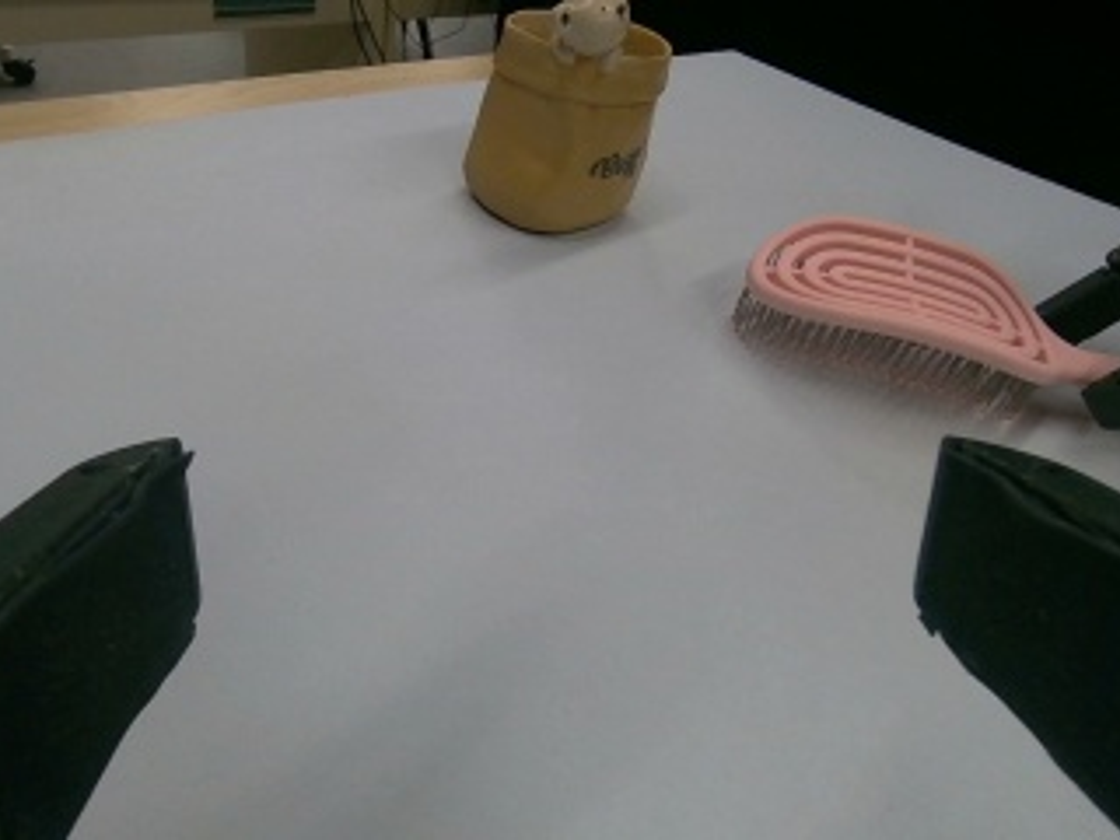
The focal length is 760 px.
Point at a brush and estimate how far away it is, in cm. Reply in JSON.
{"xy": [869, 299], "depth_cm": 27.7}
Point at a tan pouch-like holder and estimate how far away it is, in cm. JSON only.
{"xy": [554, 152], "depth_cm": 31.8}
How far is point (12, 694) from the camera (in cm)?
6.0
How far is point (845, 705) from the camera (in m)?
0.184
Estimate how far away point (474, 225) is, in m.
0.343
